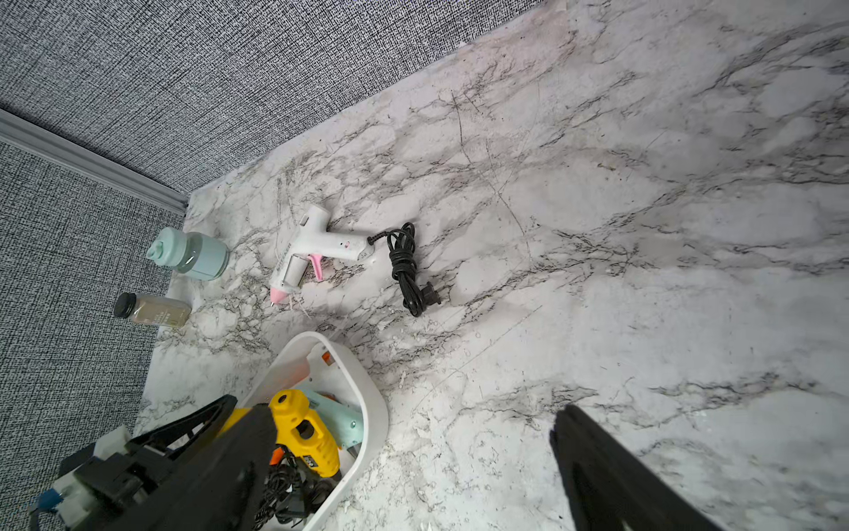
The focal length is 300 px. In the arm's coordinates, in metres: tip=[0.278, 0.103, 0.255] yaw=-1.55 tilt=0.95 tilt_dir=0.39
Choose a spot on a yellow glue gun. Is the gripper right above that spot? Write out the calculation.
Yellow glue gun: at (321, 448)
Spot straight below the gripper: (523, 405)
Offset right in the picture: about -0.184 m
Offset up in the picture: about -0.038 m
Picture right, in the arm's axes = (cos(yaw), sin(yaw)) = (cos(-1.55), sin(-1.55)) = (0.021, -1.000)
Picture up, in the arm's axes = (-sin(yaw), cos(yaw)) = (1.000, 0.021)
Move = offset right * picture right + offset up * picture up = -0.184 * (0.021, -1.000) + (-0.038) * (1.000, 0.021) = (-0.042, 0.183) m
Goal = tip + move = (0.278, 0.103) + (-0.042, 0.183) = (0.236, 0.286) m
Length of the move = sqrt((-0.042)^2 + 0.183^2) = 0.188 m
Lined up (within 0.02 m)? 0.188 >= 0.02, so no
